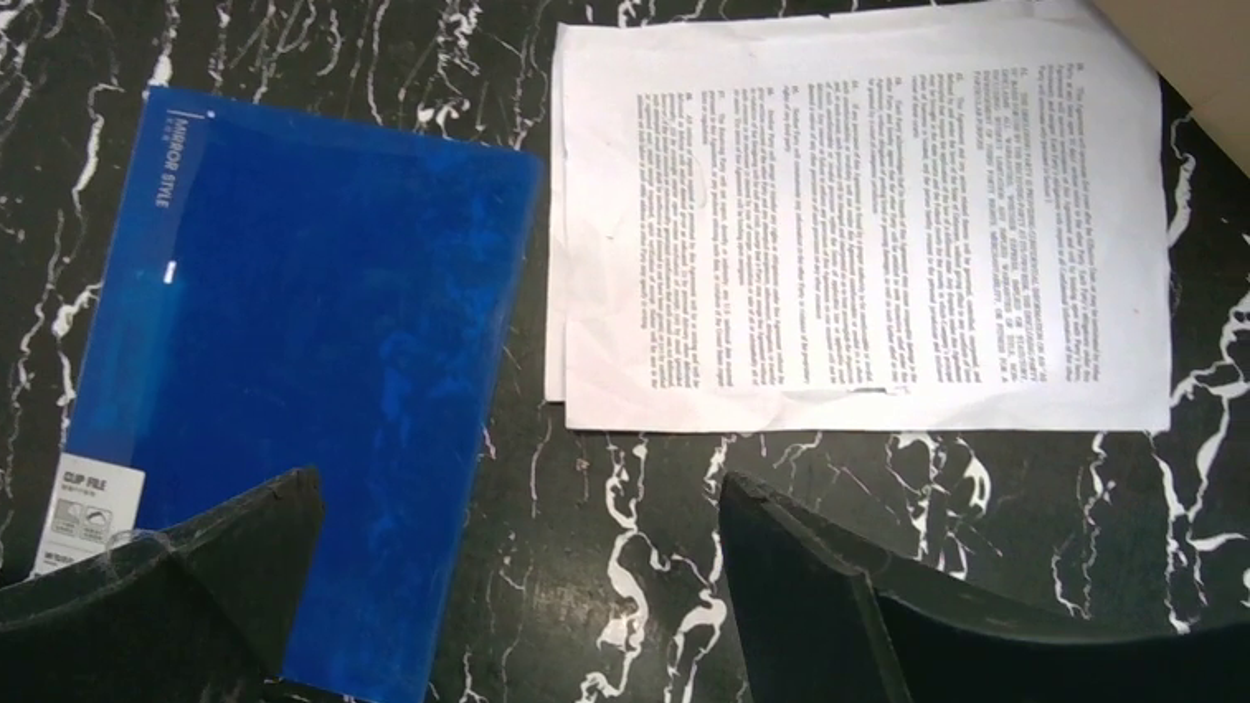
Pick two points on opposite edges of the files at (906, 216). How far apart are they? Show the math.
Physical span ≈ 30.6 cm
Edge pixels: (550, 218), (1162, 215)
Span in pixels = √((1162 - 550)² + (218 - 215)²) = 612 px
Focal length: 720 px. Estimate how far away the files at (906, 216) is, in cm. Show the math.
Distance = focal length × physical span / span in pixels = 720 × 30.6 / 612 = 36.0 cm
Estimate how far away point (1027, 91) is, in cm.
36.3
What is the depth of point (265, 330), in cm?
41.7
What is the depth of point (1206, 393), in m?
0.344
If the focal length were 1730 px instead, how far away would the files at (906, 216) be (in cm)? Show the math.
Distance = focal length × physical span / span in pixels = 1730 × 30.6 / 612 = 86.5 cm
